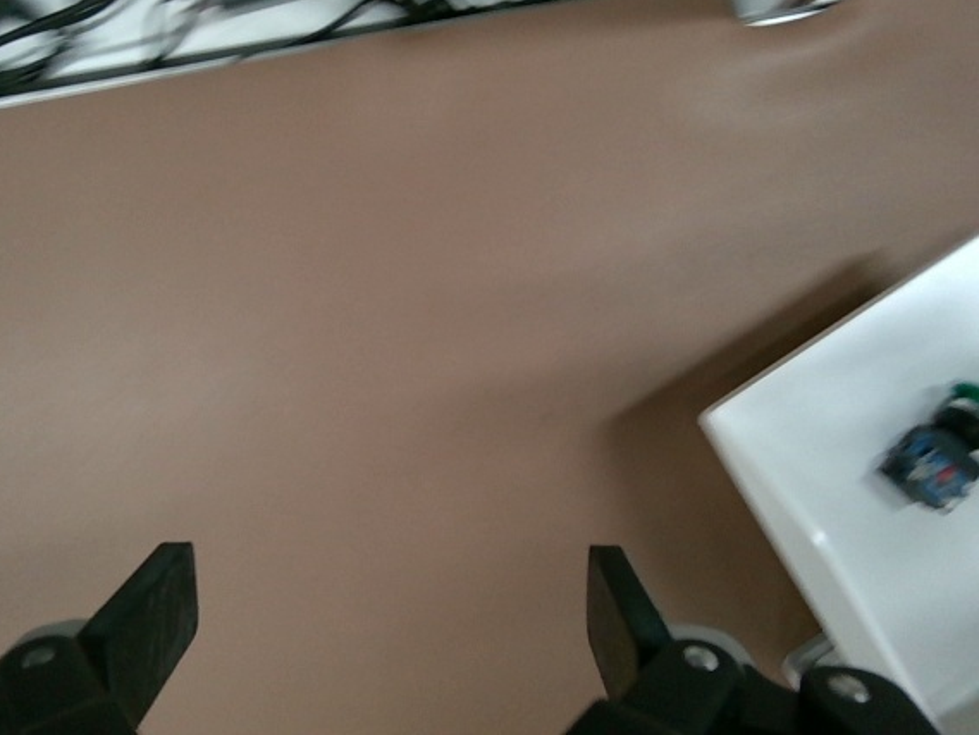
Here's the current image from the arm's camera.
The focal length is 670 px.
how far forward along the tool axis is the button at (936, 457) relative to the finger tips About 23.8cm.
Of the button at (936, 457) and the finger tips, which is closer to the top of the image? The button at (936, 457).
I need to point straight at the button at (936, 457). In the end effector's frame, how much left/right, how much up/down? 31.7cm right and 3.7cm down.
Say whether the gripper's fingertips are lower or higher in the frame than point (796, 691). Higher.
